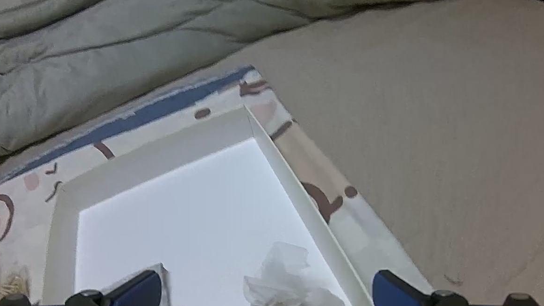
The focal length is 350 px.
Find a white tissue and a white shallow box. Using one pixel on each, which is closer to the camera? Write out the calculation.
White tissue: at (281, 301), depth ≈ 24.3 cm
White shallow box: at (201, 202), depth ≈ 38.6 cm
Depths: 24.3 < 38.6
Closer: white tissue
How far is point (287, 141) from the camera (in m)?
0.40
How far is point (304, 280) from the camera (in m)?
0.28
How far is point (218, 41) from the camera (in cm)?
65.7
